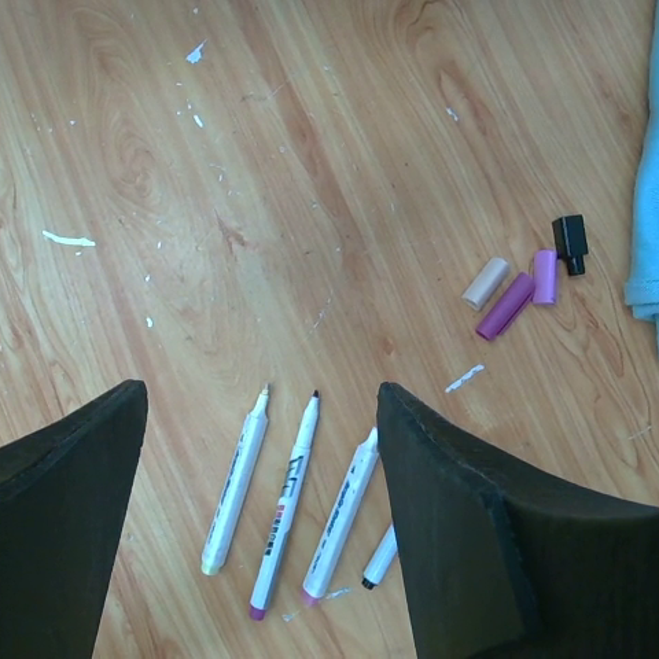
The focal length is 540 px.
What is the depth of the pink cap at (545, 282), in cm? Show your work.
True span ≈ 3.1 cm
Edges: (545, 250), (545, 304)
Span in pixels = 304 − 250 = 54 px
Depth = focal length × true span / span in pixels = 540 × 3.1 / 54 = 31.0 cm
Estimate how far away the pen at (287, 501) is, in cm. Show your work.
True span ≈ 13.2 cm
Edges: (255, 620), (318, 392)
Span in pixels = √((318 − 255)² + (620 − 392)²) = 237 px
Depth = focal length × true span / span in pixels = 540 × 13.2 / 237 = 30.1 cm
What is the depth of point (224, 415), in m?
0.313
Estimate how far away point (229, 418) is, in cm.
31.3
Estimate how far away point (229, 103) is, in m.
0.324
